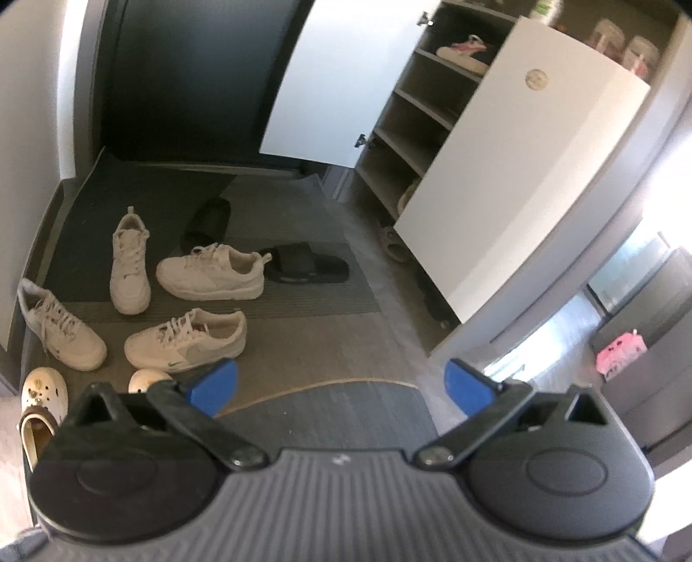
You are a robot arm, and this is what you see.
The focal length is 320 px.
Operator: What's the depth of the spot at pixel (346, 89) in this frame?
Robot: 93.9 centimetres
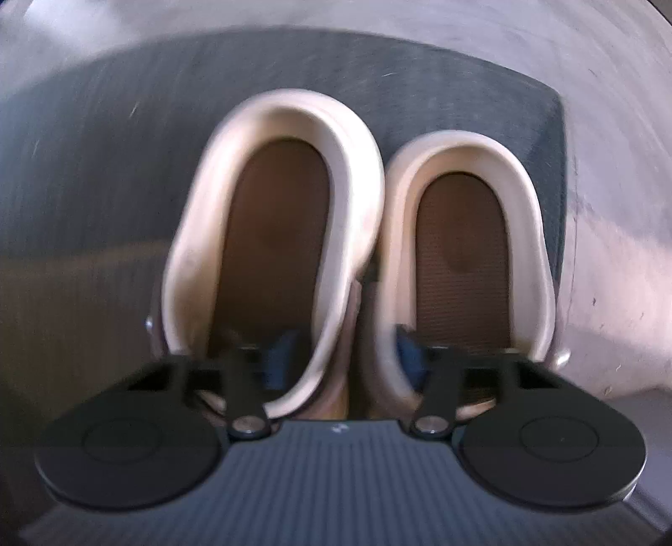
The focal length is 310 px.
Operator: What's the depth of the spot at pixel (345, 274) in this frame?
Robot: 12.4 centimetres
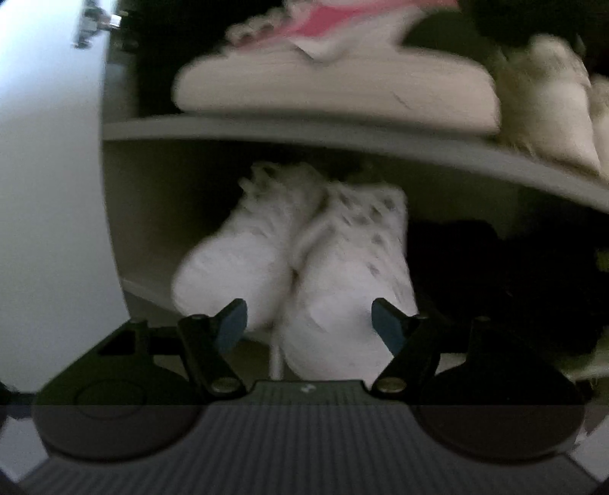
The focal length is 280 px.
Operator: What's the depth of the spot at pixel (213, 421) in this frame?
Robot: 4.6 centimetres
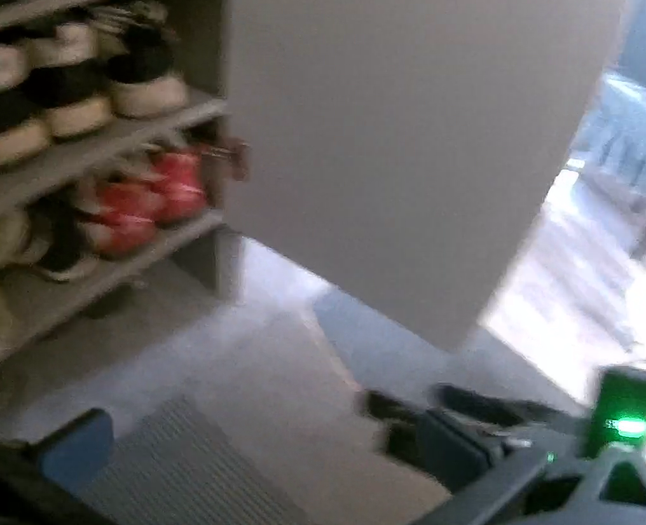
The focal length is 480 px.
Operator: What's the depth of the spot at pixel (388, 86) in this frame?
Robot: 43.0 centimetres
